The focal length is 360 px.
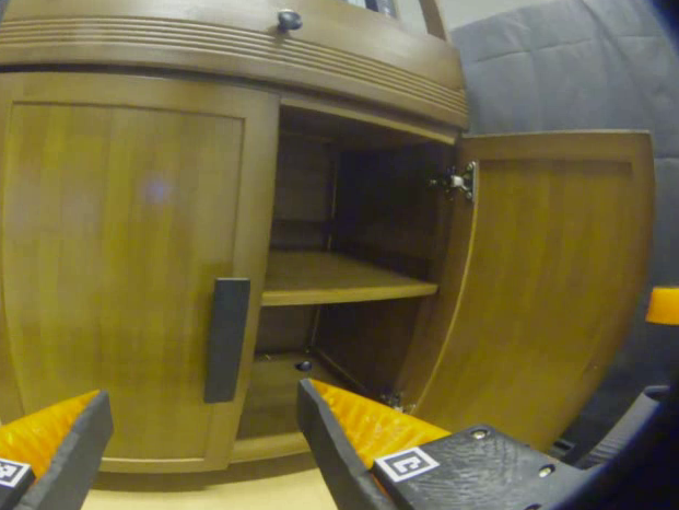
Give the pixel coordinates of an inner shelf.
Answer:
(339, 277)

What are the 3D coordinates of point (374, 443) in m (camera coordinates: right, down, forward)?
(0.019, 0.072, 0.105)

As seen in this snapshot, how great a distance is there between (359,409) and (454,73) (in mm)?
360

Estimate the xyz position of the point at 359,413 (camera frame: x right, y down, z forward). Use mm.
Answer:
(13, 69, 126)

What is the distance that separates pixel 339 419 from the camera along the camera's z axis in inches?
4.76

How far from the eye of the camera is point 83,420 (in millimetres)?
91

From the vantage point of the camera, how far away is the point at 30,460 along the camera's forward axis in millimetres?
58

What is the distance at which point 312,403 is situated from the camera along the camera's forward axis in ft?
0.450

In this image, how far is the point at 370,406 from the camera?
13.0cm

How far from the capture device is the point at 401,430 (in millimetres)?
113

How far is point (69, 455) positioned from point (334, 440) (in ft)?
0.287

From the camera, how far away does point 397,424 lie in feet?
0.385

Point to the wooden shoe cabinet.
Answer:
(220, 38)

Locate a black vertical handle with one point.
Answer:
(225, 339)

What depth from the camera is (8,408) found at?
0.159 metres
